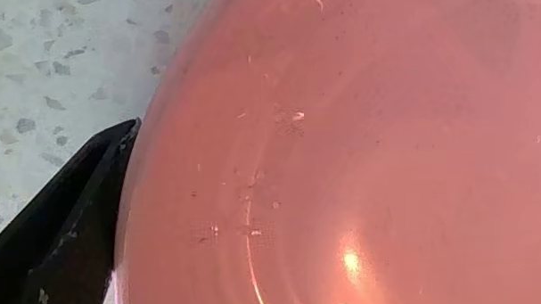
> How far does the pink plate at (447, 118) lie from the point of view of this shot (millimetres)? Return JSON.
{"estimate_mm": 142}
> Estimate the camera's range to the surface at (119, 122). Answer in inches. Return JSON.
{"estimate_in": 4.9}
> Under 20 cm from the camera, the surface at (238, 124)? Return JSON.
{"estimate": true}
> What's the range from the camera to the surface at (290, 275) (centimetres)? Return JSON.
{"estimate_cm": 14.3}
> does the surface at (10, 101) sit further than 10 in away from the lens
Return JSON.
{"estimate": false}
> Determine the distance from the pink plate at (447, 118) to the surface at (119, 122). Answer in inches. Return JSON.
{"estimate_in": 3.0}
